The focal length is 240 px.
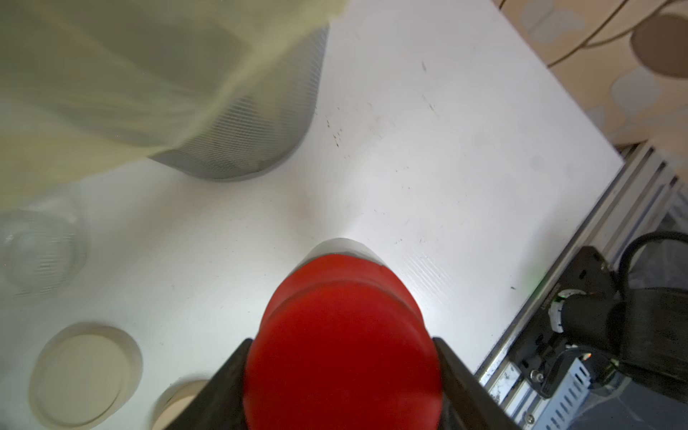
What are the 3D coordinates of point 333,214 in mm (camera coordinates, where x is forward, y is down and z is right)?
(291, -1, -12)

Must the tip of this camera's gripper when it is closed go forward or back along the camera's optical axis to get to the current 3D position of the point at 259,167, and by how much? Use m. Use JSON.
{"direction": "forward", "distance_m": 0.167}

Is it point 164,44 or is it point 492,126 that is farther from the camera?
point 492,126

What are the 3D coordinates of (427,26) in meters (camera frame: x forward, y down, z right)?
(0.347, -0.255, 0.121)

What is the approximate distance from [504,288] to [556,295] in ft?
0.228

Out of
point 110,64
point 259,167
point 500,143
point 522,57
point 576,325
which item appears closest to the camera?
point 110,64

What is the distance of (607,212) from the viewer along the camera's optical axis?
1.181 feet

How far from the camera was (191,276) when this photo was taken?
25.9 cm

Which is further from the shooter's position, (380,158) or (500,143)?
(500,143)

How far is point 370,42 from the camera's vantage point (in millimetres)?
329

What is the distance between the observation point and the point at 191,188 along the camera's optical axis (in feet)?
0.882

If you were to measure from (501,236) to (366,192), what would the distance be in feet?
0.640

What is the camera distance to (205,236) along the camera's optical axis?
0.871ft

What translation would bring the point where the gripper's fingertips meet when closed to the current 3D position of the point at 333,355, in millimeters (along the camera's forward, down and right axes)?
(-25, -12, -3)

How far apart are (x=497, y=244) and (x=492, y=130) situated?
0.498 feet

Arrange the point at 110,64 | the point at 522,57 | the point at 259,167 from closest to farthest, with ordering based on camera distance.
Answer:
the point at 110,64 → the point at 259,167 → the point at 522,57

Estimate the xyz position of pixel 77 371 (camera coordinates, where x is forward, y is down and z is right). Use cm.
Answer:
(22.2, 13.6, -24.6)

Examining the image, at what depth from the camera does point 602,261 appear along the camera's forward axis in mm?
338

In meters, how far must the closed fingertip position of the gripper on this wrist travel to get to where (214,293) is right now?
0.218

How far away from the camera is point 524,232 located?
0.332 m

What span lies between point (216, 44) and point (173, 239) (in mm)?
251

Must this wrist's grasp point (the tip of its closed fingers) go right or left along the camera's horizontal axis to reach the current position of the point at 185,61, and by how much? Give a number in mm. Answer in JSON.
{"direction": "left", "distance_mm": 46}

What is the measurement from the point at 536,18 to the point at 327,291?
1.861 feet

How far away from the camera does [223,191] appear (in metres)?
0.274

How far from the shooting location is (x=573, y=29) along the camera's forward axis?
0.376 meters

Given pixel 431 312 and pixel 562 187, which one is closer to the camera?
pixel 431 312

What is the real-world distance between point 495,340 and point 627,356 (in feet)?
0.369
